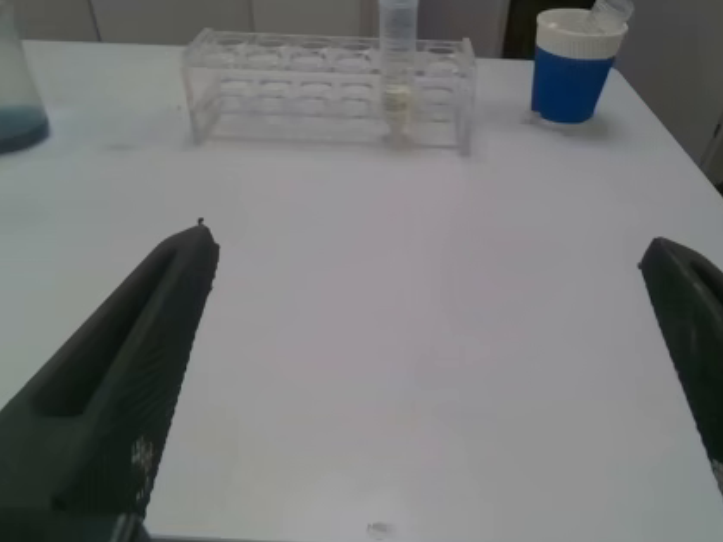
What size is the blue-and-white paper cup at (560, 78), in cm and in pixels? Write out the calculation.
Real size: about 9.8 cm
Edge pixels: (545, 117), (587, 11)
Apparent size = sqrt((587 - 545)^2 + (117 - 11)^2) = 114 px
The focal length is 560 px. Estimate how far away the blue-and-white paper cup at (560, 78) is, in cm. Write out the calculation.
Distance = focal length * real size / apparent size = 560 * 9.8 / 114 = 48.1 cm
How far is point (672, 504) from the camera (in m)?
0.242
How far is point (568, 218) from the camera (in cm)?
41.1
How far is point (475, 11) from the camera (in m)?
1.182
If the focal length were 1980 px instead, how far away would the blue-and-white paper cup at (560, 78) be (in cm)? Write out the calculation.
Distance = focal length * real size / apparent size = 1980 * 9.8 / 114 = 170.2 cm
